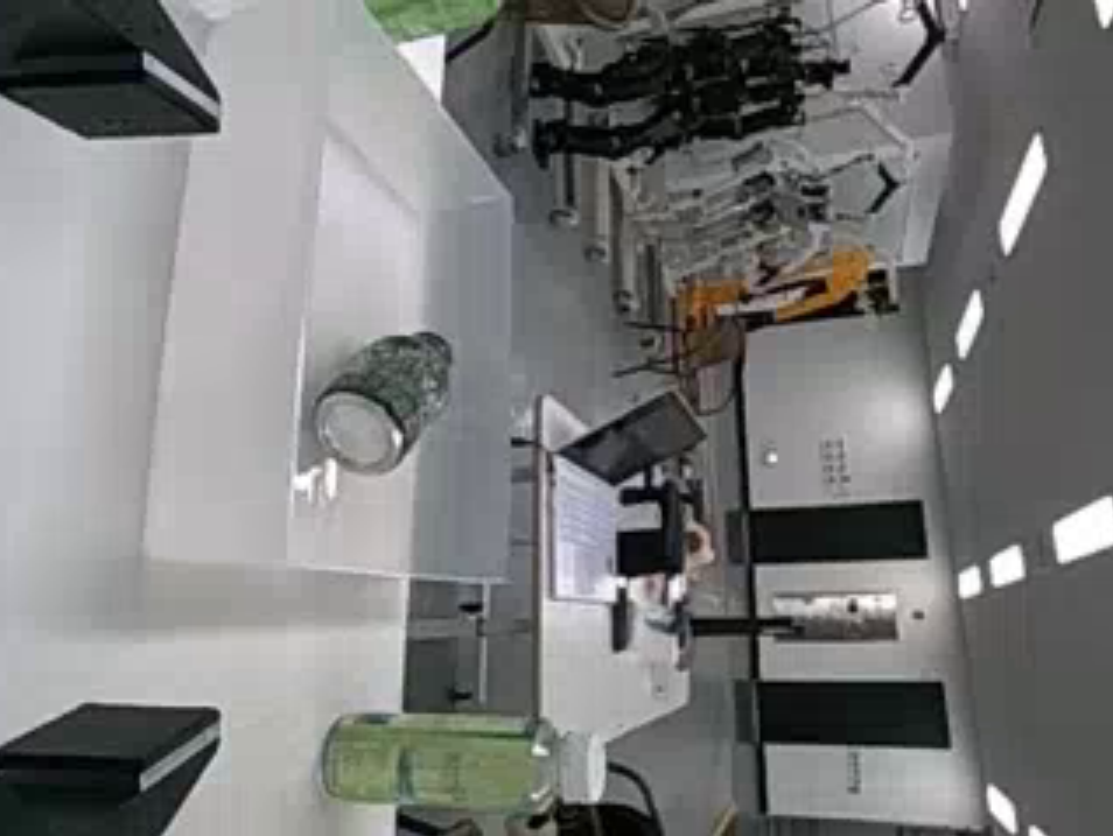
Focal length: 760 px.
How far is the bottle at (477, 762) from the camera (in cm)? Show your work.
Actual size ≈ 17.9 cm
Endpoints: (327, 751), (603, 772)
Size in pixels = √((603 − 327)² + (772 − 751)²) = 277 px
Depth = focal length × actual size ÷ size in pixels = 760 × 17.9 ÷ 277 = 49.1 cm
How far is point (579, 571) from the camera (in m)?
1.34
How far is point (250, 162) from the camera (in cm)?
39.4
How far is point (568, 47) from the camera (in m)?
3.63
